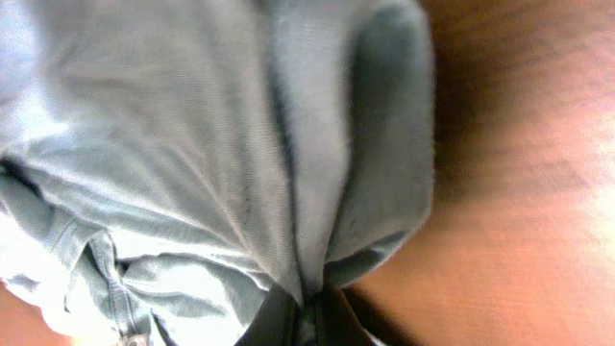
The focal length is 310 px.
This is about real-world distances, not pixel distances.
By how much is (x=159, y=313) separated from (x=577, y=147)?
0.18 m

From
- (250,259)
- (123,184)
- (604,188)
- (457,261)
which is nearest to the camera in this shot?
(604,188)

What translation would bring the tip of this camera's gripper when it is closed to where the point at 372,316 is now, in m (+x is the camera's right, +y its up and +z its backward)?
(0.024, -0.016, -0.015)

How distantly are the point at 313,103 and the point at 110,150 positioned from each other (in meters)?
0.10

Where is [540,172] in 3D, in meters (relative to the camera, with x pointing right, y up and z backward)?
(0.047, 0.000, -0.062)

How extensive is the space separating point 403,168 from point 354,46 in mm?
30

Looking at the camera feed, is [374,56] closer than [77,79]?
Yes

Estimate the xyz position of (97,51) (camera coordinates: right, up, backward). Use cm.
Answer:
(-6.8, 4.0, -10.1)

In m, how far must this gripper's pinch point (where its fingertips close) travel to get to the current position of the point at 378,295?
0.03

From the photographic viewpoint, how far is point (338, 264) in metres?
0.09

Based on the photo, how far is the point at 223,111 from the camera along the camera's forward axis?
8.9cm

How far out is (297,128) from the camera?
8.0 centimetres

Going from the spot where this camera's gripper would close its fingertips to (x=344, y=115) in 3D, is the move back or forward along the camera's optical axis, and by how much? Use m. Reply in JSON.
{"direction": "back", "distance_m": 0.021}

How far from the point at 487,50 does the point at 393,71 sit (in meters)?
0.02

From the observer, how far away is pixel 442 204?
0.247 feet

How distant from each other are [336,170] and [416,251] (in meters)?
0.03

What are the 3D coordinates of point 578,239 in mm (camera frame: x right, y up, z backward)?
(58, -14, -66)

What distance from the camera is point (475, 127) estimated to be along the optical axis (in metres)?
0.06

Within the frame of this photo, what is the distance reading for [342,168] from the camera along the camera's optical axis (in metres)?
0.08

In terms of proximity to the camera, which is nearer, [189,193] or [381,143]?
[381,143]

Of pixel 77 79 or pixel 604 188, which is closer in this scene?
pixel 604 188

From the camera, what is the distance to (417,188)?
0.08 metres

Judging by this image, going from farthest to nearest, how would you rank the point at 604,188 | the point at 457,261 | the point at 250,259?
1. the point at 250,259
2. the point at 457,261
3. the point at 604,188

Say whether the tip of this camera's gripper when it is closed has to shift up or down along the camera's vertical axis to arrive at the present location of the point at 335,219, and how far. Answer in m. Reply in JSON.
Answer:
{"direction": "up", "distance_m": 0.022}

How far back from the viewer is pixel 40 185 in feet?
0.57

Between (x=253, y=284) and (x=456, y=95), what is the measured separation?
0.10 meters

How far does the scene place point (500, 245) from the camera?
7.4 cm
